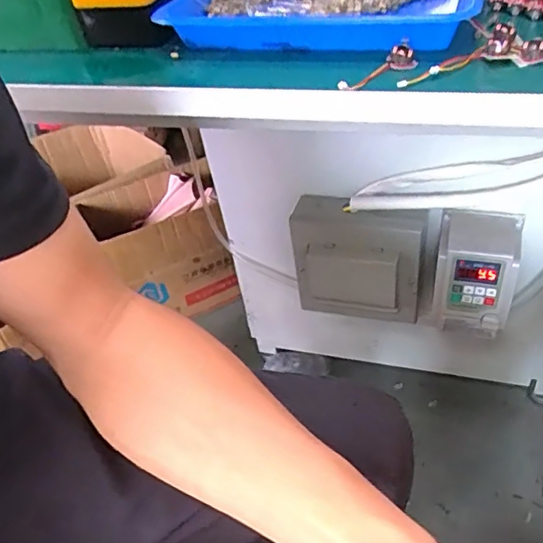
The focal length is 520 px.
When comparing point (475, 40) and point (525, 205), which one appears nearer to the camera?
point (475, 40)

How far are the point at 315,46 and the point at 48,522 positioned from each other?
37.7 centimetres

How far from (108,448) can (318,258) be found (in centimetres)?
49.4

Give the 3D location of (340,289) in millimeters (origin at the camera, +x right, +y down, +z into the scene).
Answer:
(108, 29, 801)

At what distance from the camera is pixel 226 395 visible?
11.46 inches

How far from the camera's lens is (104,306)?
1.040 feet

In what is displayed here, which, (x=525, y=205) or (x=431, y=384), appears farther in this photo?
(x=431, y=384)

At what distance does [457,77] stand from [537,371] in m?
0.729

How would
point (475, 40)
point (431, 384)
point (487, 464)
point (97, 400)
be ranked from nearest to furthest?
point (97, 400), point (475, 40), point (487, 464), point (431, 384)

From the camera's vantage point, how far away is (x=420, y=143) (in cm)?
67.1

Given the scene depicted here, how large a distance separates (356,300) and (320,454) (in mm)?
547

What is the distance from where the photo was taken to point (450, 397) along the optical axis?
1013 mm

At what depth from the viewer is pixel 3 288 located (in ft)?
0.939

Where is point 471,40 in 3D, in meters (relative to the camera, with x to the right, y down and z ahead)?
(0.152, -0.174, 0.390)

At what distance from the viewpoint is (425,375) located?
104.9cm

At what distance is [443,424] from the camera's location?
38.24 inches

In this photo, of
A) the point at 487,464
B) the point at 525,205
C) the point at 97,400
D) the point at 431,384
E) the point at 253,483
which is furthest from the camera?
the point at 431,384

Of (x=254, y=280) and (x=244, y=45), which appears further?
(x=254, y=280)

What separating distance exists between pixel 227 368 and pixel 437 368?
0.742 meters

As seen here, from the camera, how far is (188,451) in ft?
0.949

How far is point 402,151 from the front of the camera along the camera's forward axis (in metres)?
0.696

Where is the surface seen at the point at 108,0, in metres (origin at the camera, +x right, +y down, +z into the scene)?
(-0.127, -0.215, 0.449)

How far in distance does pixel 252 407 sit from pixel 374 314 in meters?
0.558
